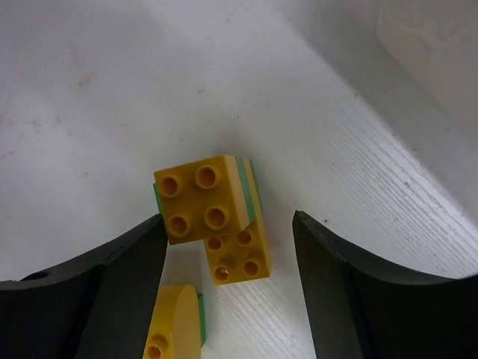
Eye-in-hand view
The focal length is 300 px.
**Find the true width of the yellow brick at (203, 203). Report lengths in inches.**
1.3in

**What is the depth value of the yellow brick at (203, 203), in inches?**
4.6in

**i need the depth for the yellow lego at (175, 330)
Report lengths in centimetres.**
14.8cm

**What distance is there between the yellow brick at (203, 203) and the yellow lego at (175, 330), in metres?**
0.076m

